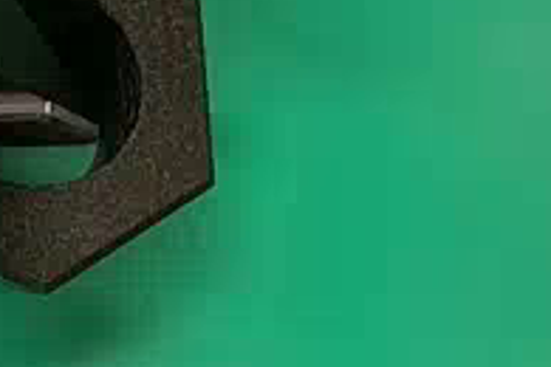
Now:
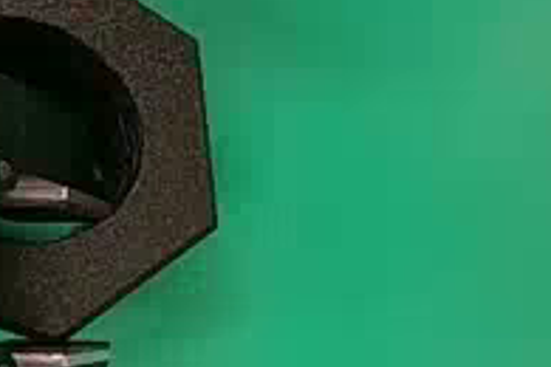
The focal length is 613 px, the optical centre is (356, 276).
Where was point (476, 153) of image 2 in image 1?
[478, 146]
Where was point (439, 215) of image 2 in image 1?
[442, 208]
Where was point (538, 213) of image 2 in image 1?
[541, 205]
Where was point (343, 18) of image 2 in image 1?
[344, 10]
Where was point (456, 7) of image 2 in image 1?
out of view
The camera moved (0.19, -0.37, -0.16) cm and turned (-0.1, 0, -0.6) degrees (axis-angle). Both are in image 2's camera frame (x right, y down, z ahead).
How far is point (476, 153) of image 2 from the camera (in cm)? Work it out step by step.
Match in image 1: (478, 146)
Lens distortion: small
Without the rotation = (478, 146) rotated by (0.1, 0, 0.6) degrees = (479, 146)
Parallax in y = 146 - 153 = -7 px, too small to triangulate
Depth: about 31.8 cm
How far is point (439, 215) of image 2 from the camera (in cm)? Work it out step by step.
Match in image 1: (442, 208)
Lens distortion: small
Without the rotation = (442, 208) rotated by (0.1, 0, 0.6) degrees = (443, 208)
Parallax in y = 208 - 215 = -7 px, too small to triangulate
Depth: about 30.9 cm
